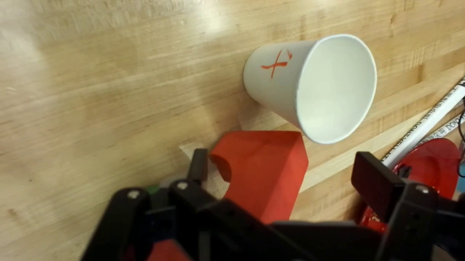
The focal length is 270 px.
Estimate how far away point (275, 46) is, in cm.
22.0
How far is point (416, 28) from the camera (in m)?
0.341
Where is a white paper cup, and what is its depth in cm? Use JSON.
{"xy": [299, 66], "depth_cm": 17.2}
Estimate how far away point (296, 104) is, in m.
0.174
